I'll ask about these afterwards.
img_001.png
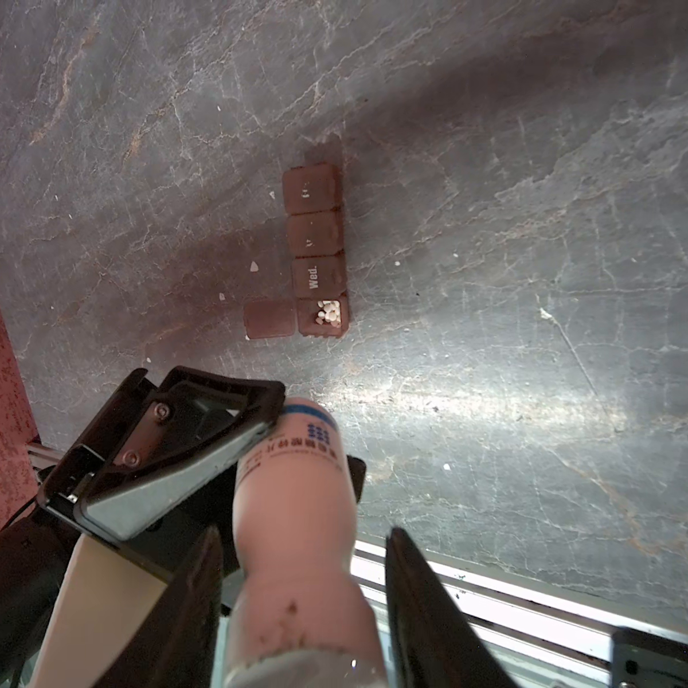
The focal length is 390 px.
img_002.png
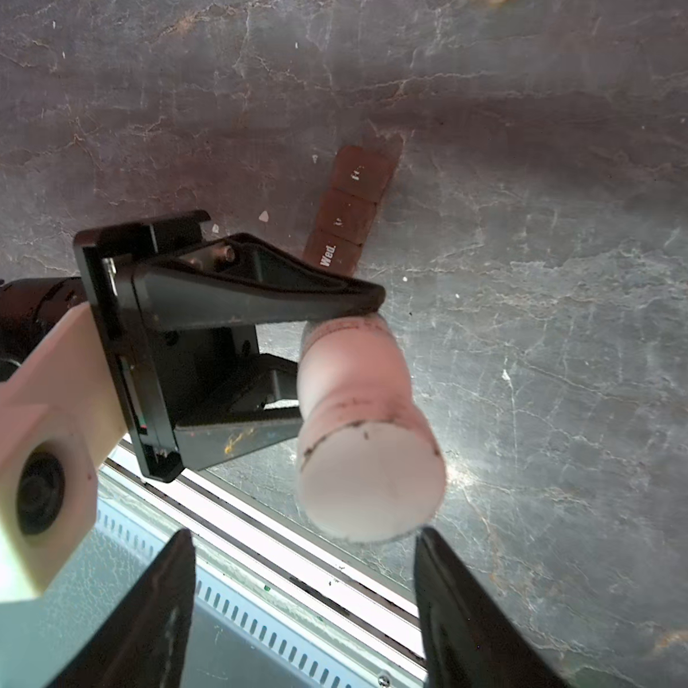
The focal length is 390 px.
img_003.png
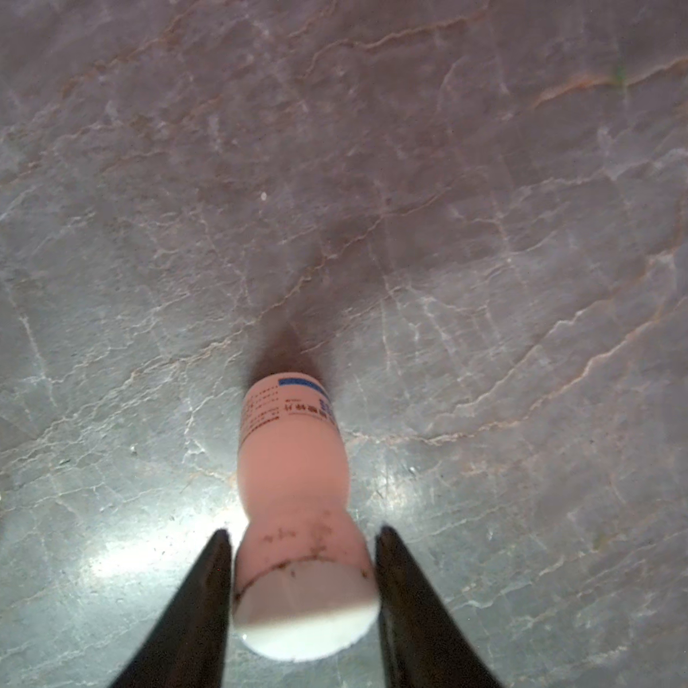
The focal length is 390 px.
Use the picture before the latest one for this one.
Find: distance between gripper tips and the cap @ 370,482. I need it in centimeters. 3.0 cm
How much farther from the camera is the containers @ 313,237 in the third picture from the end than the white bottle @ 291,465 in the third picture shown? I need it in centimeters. 17.4 cm
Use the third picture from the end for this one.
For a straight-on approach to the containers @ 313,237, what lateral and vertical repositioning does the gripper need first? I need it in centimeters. right by 1.4 cm and up by 2.1 cm
